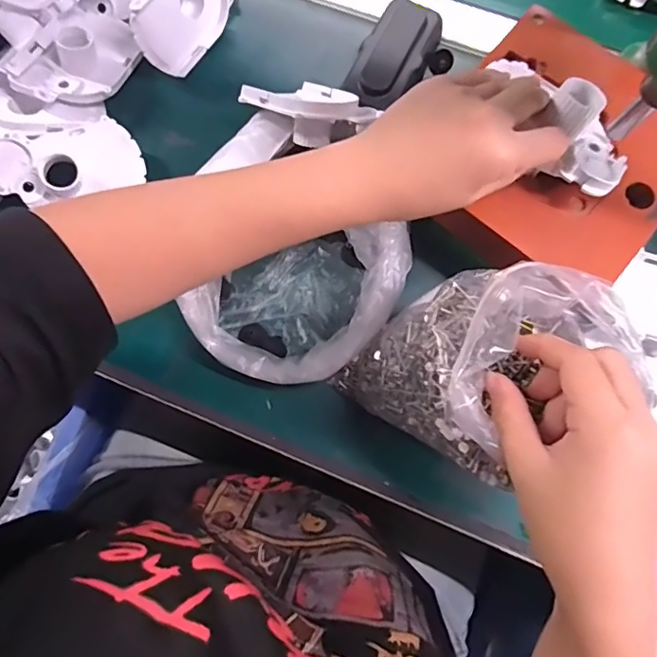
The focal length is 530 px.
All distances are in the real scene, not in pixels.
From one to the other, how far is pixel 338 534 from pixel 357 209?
0.219 metres

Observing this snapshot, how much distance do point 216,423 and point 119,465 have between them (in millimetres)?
203

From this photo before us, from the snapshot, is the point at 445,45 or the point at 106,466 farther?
the point at 106,466

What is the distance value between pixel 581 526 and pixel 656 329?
0.176 metres

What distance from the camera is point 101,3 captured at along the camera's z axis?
40.8cm

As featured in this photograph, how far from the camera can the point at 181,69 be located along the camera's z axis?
406 millimetres

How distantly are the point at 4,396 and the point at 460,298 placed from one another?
0.756ft

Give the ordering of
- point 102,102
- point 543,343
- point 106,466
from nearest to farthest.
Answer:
point 543,343 → point 102,102 → point 106,466

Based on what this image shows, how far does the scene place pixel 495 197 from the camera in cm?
32.3

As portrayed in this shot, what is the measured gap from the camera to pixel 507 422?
0.270 m

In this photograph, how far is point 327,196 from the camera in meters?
0.287

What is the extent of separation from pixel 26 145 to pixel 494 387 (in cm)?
35.0

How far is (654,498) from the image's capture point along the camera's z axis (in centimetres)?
23.8

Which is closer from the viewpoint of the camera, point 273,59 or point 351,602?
point 351,602

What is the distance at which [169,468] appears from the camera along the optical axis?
503 mm

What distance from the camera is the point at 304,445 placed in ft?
1.209

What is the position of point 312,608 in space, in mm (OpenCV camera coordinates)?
(-9, 148, 293)

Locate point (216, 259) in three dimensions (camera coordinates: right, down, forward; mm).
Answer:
(-63, -39, 295)

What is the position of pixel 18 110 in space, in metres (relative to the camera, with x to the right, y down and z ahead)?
(-0.237, -0.167, 0.384)

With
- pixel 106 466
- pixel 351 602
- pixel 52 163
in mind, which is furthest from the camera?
pixel 106 466

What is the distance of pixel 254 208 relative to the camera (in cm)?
28.5

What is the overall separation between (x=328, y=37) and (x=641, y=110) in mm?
253

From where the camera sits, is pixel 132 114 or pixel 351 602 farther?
pixel 132 114
